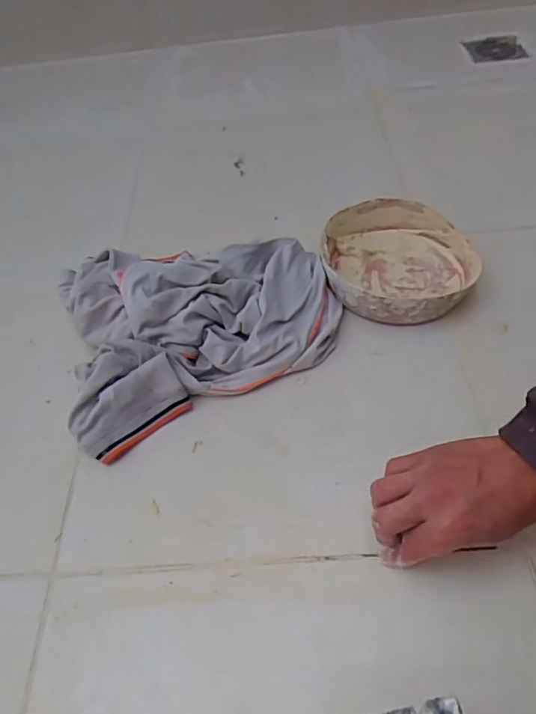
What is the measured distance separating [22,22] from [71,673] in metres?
1.384

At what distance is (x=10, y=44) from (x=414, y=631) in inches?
58.83

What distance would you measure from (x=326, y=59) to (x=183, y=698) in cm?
107.0

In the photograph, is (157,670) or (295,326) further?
(295,326)

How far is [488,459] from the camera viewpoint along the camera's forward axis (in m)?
0.386

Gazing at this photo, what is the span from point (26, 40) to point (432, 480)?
140.8 centimetres

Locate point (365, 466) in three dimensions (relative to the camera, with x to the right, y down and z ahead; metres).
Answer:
(0.093, 0.105, 0.498)

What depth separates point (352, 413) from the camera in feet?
1.761

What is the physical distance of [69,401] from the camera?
0.563 metres

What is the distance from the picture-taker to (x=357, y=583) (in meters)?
0.431

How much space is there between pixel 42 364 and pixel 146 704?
0.383m

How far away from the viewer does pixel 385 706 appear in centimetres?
38.4

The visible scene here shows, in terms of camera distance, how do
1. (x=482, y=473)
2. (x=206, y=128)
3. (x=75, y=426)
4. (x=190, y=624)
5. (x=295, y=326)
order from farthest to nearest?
(x=206, y=128) → (x=295, y=326) → (x=75, y=426) → (x=190, y=624) → (x=482, y=473)

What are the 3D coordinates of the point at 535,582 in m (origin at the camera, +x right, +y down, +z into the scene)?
(0.215, 0.181, 0.418)

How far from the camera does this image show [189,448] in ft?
1.706

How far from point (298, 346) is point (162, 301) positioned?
151 mm

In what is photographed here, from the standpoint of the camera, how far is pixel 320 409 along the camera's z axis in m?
0.539

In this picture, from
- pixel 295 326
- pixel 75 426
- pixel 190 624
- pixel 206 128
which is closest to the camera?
pixel 190 624

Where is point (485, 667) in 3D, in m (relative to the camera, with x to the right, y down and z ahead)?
(0.162, 0.232, 0.389)

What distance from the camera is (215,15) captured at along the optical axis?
46.05 inches

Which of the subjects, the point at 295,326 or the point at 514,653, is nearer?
the point at 514,653

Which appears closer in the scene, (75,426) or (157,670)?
(157,670)

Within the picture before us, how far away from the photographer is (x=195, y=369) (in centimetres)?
54.9
